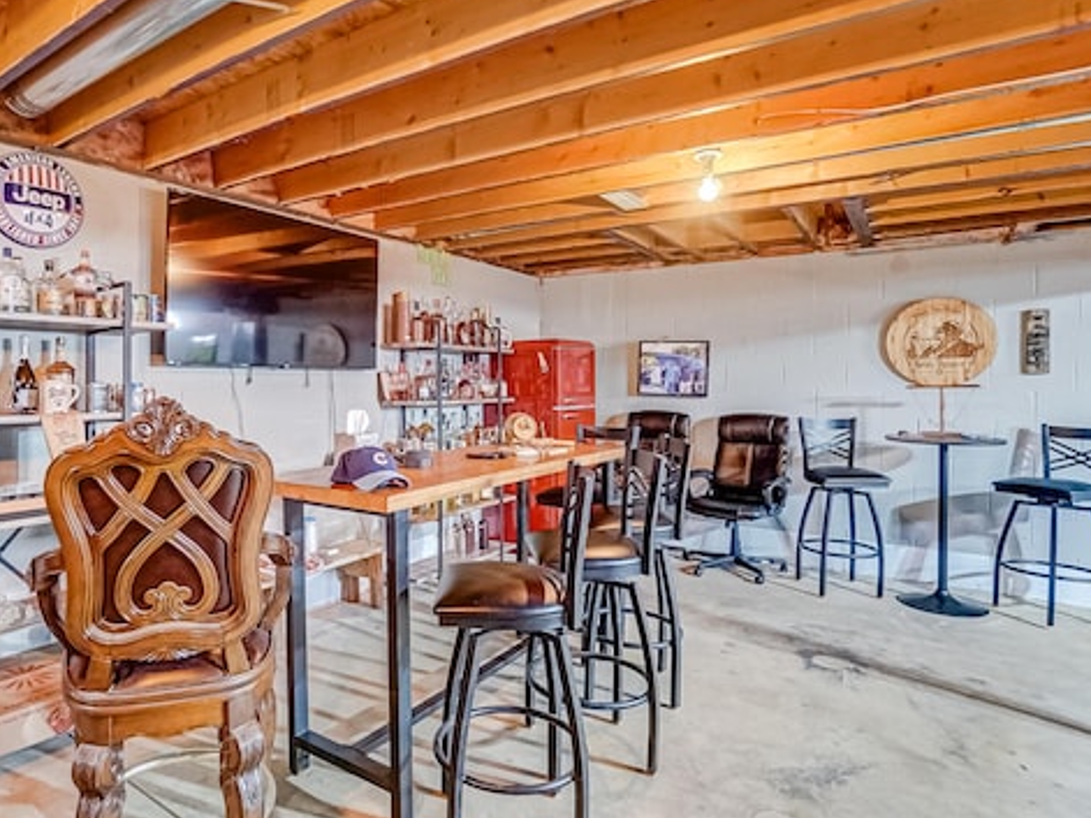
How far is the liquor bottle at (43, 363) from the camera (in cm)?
304.0
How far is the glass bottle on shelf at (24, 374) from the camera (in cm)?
286.3
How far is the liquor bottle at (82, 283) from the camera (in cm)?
297.7
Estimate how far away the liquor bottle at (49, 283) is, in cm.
285.4
